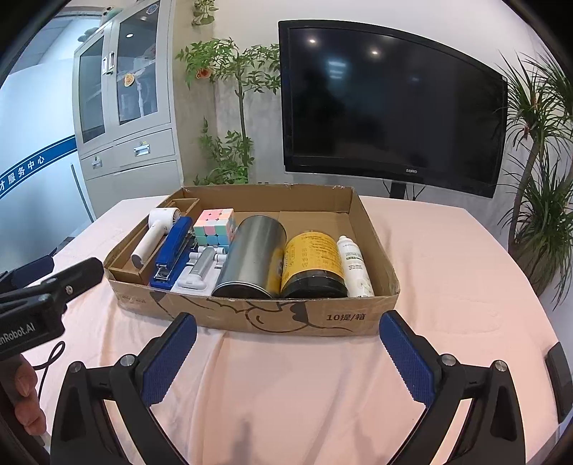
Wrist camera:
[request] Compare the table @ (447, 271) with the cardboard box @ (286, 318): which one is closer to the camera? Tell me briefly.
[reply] The cardboard box.
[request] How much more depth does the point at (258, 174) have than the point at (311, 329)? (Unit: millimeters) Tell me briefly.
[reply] Roughly 1002 mm farther from the camera.
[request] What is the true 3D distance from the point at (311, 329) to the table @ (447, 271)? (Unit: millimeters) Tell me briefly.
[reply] roughly 340 mm
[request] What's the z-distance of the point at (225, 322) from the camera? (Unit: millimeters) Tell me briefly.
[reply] Approximately 277 mm.
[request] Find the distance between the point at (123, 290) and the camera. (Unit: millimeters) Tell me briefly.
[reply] 270 mm.
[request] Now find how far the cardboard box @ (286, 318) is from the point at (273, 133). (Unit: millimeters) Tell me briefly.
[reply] It's about 1130 mm.
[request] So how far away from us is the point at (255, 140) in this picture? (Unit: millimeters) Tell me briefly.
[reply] I'd say 1160 mm.
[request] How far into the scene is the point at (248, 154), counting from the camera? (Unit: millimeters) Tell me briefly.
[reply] Close to 1172 mm.
